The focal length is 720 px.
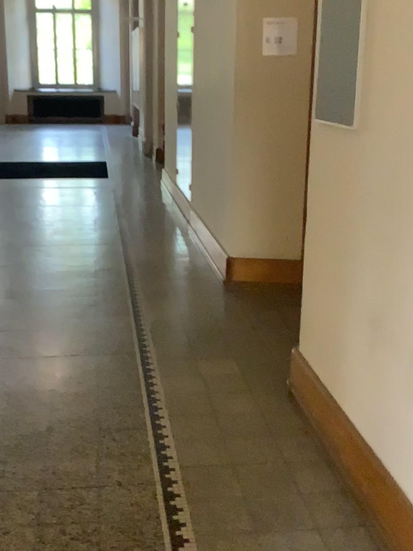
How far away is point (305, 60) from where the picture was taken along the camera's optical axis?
4.51 metres

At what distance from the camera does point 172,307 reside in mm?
4414

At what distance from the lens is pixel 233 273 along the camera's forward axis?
491 centimetres

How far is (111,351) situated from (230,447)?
1.10 metres

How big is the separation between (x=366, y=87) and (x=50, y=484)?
175cm

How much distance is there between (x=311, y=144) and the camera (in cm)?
303

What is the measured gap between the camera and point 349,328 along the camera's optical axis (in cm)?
262

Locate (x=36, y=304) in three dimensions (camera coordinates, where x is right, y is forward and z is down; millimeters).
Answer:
(-1051, 4419, 180)

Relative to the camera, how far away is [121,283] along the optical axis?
15.9ft

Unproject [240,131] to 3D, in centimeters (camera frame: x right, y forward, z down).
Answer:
(22, 459, -93)

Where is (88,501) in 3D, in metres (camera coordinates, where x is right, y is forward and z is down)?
(-0.40, 2.46, 0.77)

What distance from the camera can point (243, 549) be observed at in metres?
2.25

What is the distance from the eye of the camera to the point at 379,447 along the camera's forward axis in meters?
2.39

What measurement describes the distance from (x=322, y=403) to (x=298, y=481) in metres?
0.36

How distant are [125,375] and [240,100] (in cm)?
201

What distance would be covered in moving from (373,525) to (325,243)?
108 cm

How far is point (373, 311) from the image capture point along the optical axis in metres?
2.38
